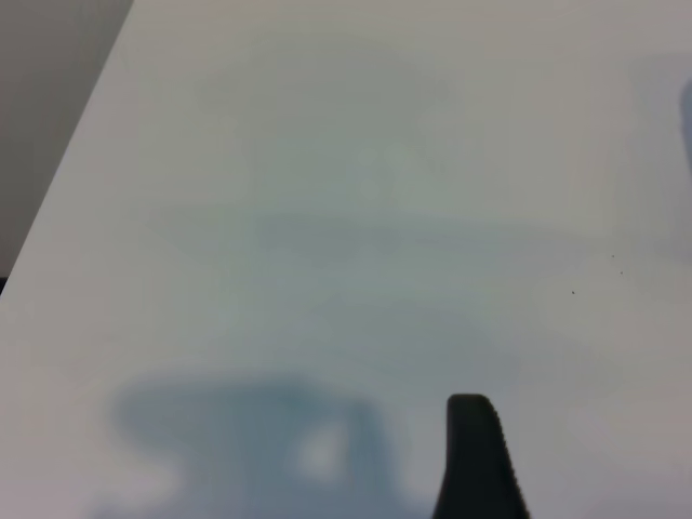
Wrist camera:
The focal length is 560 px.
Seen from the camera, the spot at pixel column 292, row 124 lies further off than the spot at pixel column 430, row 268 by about 4.6 centimeters.
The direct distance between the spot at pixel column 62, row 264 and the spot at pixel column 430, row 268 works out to 17.0 centimeters.
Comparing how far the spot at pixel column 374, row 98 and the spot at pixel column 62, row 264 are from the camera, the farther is the spot at pixel column 374, row 98.
